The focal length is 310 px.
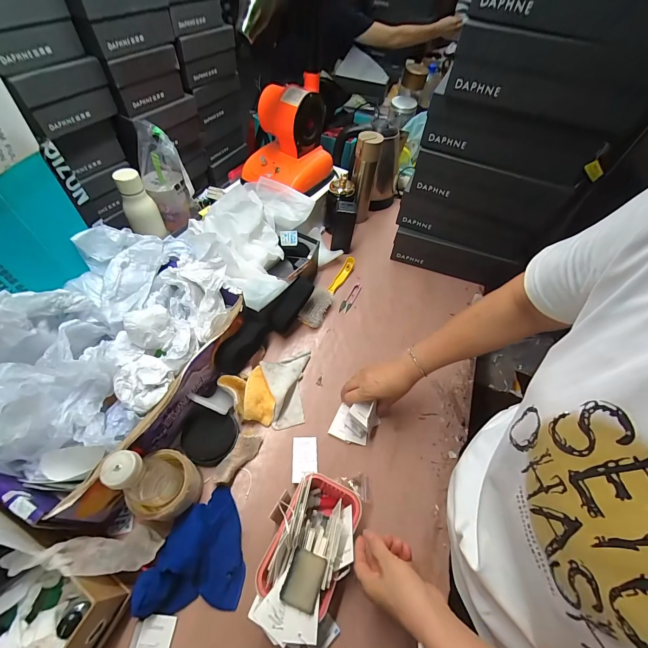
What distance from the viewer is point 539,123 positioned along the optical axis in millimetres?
511

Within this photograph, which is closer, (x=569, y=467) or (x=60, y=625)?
(x=569, y=467)

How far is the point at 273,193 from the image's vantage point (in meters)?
0.757

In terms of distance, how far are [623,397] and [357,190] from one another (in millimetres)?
804

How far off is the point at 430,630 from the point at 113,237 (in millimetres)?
698

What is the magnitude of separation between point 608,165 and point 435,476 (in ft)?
2.513

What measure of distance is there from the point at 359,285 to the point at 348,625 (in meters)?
0.632

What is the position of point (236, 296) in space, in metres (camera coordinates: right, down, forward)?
(-0.160, -0.050, 0.560)

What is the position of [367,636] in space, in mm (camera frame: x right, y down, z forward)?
(59, 425, 419)

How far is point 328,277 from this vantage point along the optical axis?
789 mm

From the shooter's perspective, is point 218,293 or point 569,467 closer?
point 569,467

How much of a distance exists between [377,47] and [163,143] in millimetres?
1362

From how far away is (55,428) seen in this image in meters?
0.440

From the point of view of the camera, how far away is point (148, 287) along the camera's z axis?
1.805ft

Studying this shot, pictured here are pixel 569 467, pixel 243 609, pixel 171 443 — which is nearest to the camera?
pixel 569 467

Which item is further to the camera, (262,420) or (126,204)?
(126,204)

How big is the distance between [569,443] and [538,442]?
2.9cm

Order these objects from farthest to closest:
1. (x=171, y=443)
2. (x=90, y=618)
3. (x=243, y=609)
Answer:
(x=171, y=443) > (x=243, y=609) > (x=90, y=618)

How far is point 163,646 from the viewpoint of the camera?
401 millimetres

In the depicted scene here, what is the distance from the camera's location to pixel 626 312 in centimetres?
21.4

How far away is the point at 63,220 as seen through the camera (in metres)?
0.492

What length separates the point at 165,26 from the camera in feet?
1.980

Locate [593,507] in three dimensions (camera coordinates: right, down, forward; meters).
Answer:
(0.180, 0.122, 0.206)
